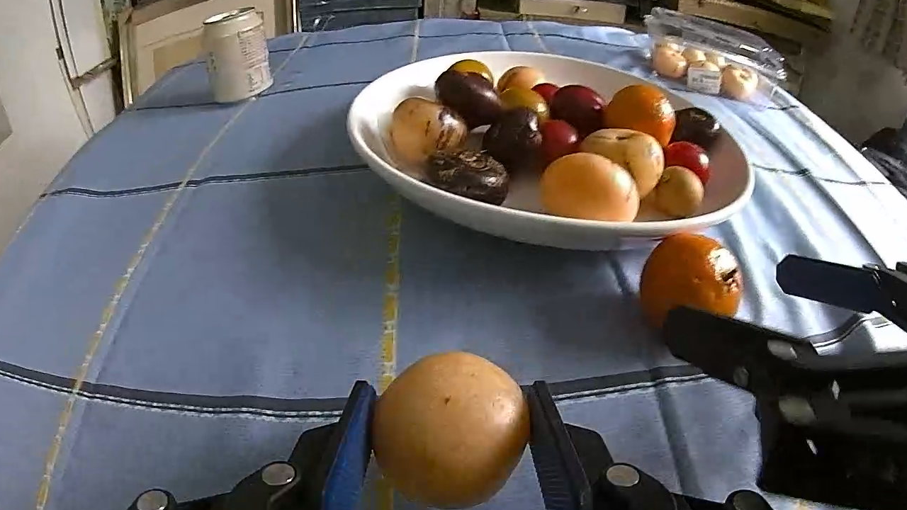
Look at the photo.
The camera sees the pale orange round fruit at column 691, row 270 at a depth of 14.9 centimetres.
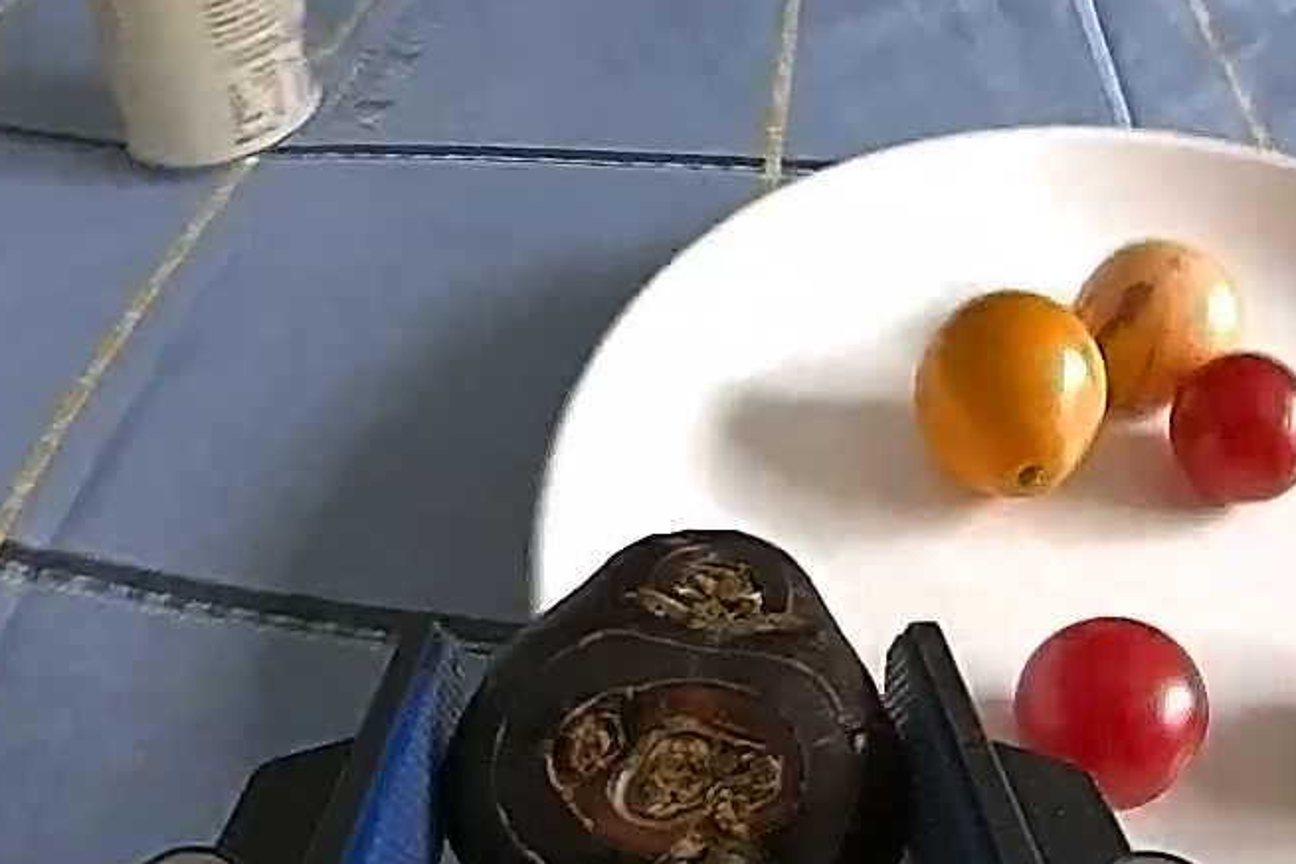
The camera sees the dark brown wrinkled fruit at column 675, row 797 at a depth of 9.9 centimetres.
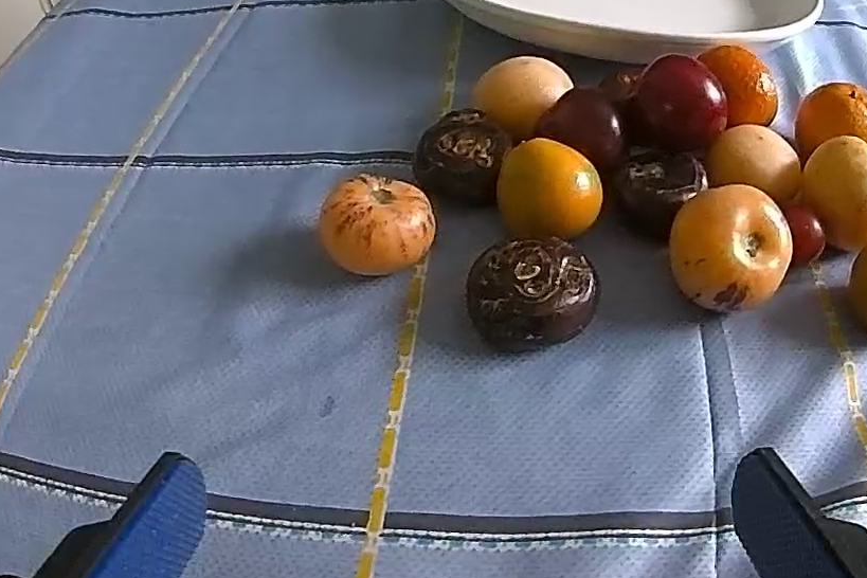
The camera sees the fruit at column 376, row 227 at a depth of 21.7 centimetres.
